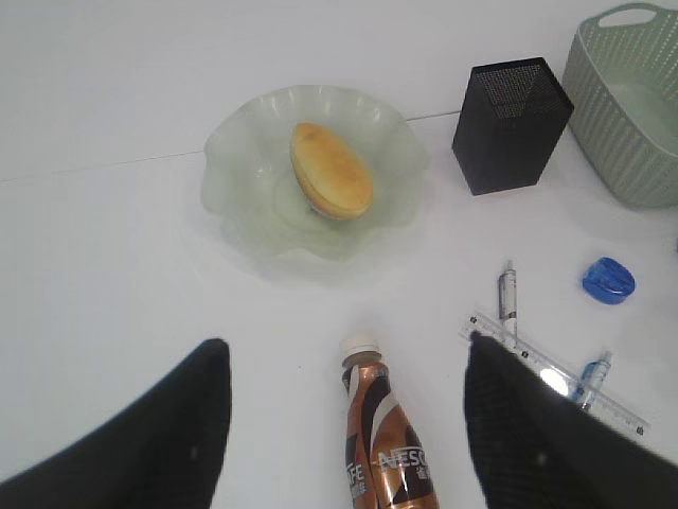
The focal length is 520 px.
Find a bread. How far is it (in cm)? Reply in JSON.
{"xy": [333, 177], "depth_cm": 48.1}
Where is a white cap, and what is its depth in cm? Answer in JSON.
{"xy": [358, 341], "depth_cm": 42.0}
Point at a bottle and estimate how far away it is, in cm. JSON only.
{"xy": [387, 469], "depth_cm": 35.1}
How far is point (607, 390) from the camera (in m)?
0.438
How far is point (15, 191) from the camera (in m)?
0.546
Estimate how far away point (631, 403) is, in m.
0.433
